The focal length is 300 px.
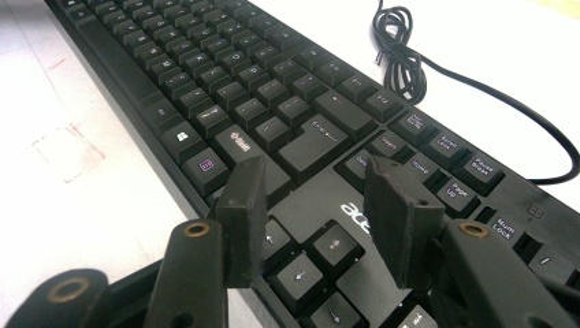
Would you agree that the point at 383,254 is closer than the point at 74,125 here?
Yes

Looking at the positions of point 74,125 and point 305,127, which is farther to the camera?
point 74,125

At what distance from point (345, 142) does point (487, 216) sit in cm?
7.0

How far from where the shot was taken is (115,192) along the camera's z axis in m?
0.156

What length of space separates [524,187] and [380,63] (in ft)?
0.424

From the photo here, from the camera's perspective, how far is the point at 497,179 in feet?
0.460

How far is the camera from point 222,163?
143 mm

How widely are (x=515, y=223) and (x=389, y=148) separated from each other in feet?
0.198

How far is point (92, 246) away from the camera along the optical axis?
5.44 inches

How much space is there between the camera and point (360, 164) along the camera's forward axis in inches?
5.54

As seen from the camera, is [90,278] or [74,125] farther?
[74,125]

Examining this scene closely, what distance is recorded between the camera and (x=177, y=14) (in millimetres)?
222

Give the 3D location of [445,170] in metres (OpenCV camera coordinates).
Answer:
(0.075, 0.003, 0.143)

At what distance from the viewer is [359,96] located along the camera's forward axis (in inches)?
6.67

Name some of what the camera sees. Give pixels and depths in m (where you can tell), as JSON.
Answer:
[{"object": "keyboard", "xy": [240, 75], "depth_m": 0.179}, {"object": "coiled cable", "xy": [402, 62]}]

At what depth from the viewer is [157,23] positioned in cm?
21.5

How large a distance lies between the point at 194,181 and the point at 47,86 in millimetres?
153

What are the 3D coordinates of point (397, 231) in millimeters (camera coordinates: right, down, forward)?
(28, 18, 77)
